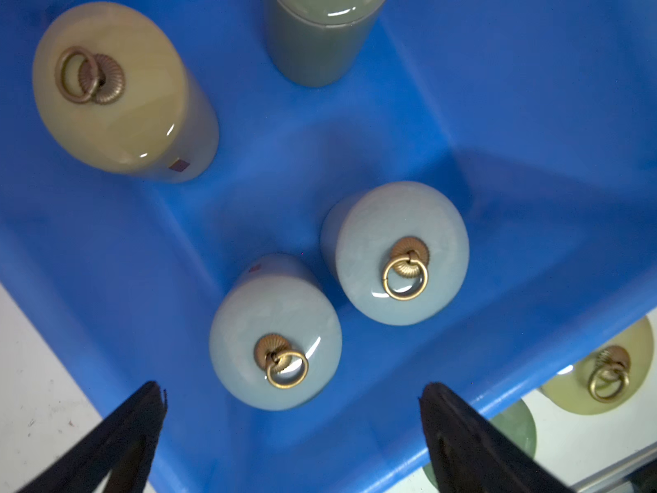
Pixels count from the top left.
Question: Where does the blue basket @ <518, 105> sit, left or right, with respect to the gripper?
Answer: right

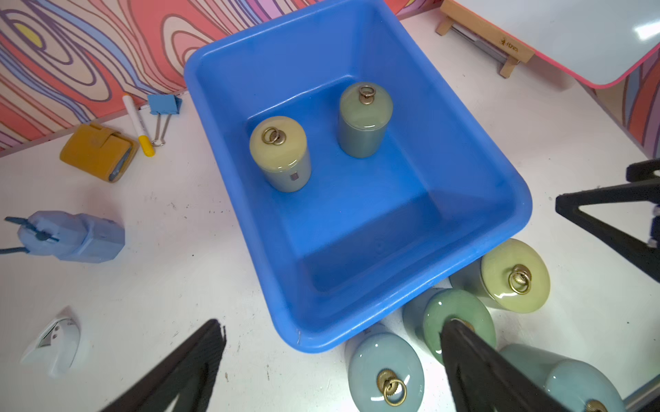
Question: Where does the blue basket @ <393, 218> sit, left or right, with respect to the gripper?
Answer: right

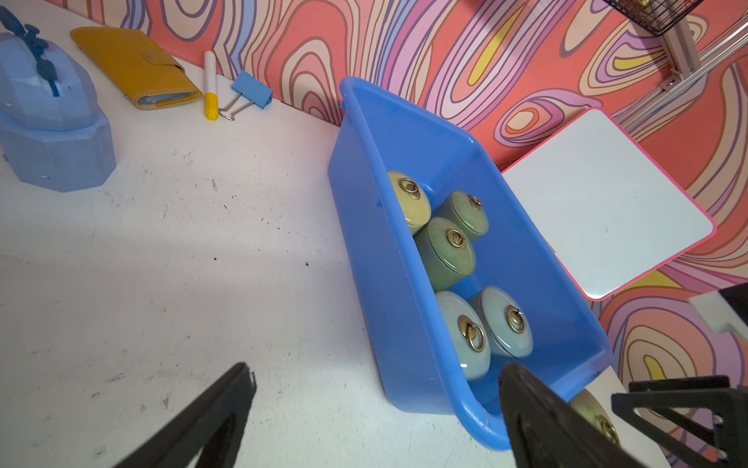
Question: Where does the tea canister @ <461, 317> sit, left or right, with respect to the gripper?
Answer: right

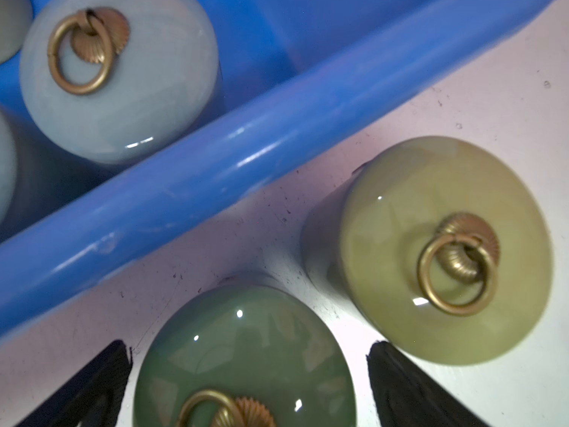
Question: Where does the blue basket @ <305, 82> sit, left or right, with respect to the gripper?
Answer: right

